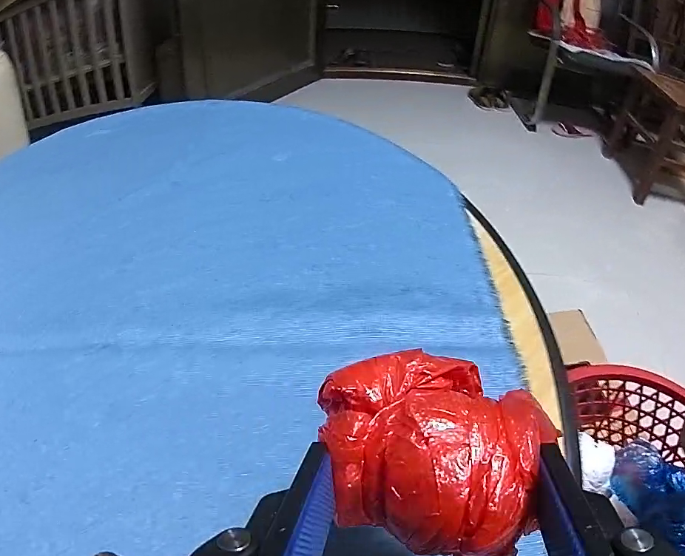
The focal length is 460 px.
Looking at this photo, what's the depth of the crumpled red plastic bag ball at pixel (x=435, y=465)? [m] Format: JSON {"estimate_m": 0.094}
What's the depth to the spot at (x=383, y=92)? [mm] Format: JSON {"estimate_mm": 2172}
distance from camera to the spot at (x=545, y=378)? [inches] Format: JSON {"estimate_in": 9.5}
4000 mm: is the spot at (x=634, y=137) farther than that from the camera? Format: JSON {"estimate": false}
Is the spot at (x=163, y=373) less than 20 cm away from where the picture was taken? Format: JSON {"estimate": false}
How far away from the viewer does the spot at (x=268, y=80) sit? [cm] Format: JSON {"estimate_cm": 199.0}
